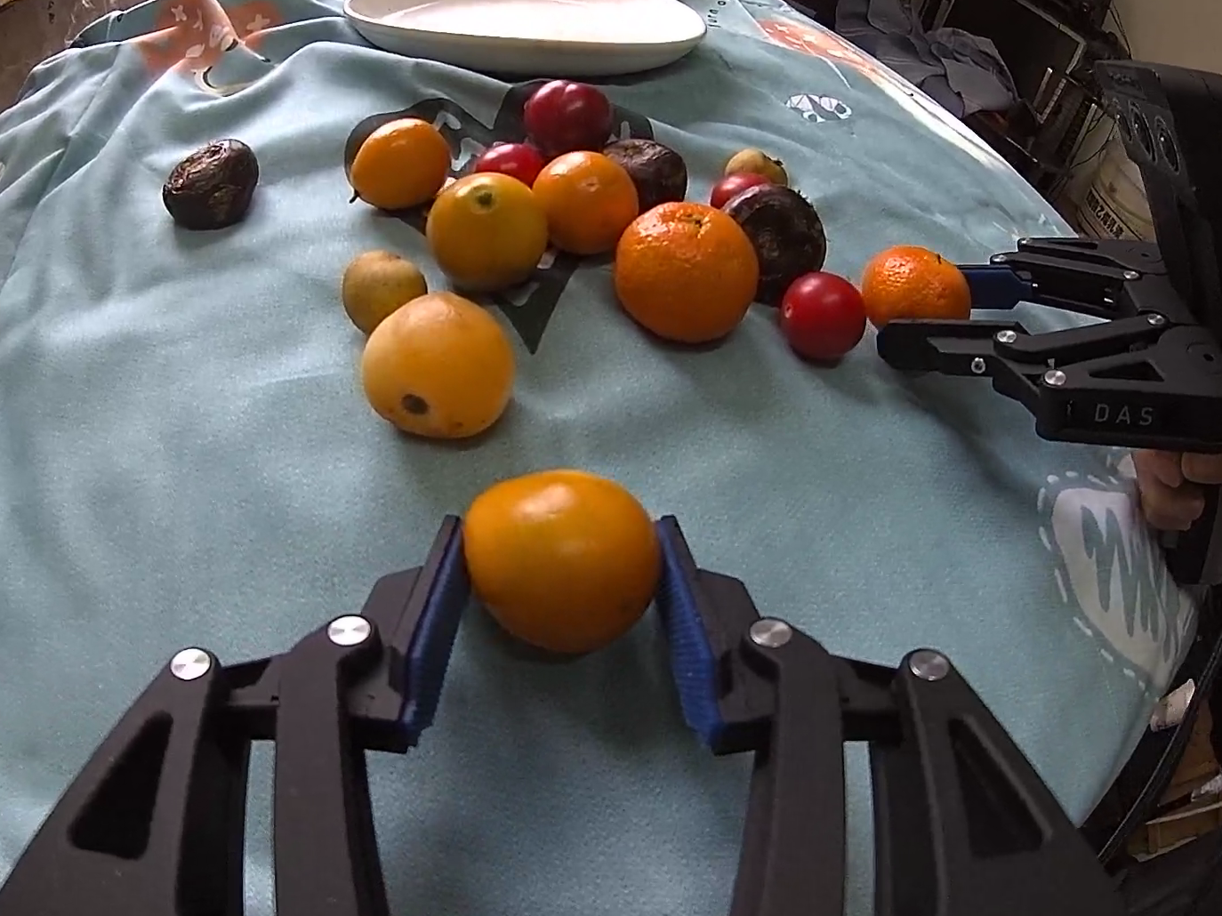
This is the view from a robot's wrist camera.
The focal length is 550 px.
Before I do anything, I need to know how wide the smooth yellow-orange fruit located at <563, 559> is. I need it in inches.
1.5 inches.
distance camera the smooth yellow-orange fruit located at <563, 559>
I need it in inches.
3.8 inches.
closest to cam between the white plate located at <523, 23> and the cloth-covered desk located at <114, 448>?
The cloth-covered desk.
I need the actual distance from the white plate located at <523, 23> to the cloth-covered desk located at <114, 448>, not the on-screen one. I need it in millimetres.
379 millimetres.
